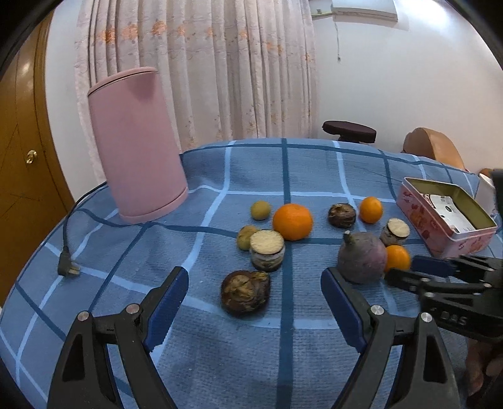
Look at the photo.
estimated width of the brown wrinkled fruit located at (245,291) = 4 centimeters.
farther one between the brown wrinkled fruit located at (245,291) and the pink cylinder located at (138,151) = The pink cylinder.
